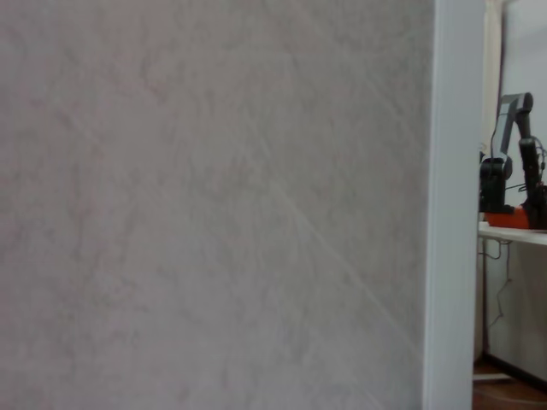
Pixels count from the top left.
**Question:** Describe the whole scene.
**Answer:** A grey, faintly veined panel fills most of the view, with a pale vertical strip along its right side. Beyond the strip, a dark jointed device like a robot arm stands on a white surface near a pale wall. A cable hangs below that surface.

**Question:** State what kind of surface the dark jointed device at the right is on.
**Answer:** It is on a white, table-like surface.

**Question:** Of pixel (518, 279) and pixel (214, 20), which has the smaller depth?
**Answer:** Pixel (214, 20)

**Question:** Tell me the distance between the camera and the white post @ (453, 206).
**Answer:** 574 millimetres

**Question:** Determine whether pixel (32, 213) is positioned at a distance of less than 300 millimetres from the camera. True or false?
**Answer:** False

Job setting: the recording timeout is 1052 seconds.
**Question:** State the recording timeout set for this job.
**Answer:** 1052 seconds

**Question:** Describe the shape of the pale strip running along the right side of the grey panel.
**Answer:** It is a long, narrow, straight vertical band.

